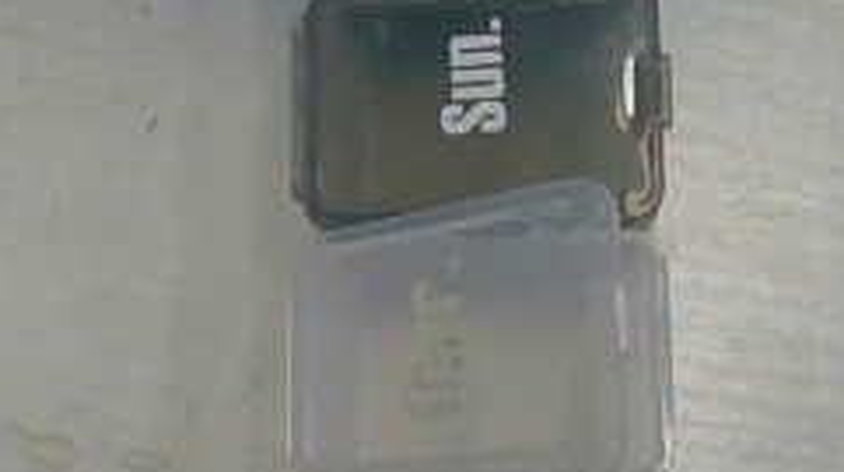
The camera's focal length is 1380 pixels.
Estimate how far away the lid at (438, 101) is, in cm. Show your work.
Actual size ≈ 4.0 cm
Endpoints: (295, 101), (667, 101)
Size in the image = 667 - 295 = 372 px
Depth = focal length × actual size / size in the image = 1380 × 4.0 / 372 = 14.8 cm
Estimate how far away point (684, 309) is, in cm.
16.3
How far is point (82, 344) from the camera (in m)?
0.168
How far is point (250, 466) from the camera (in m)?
0.164
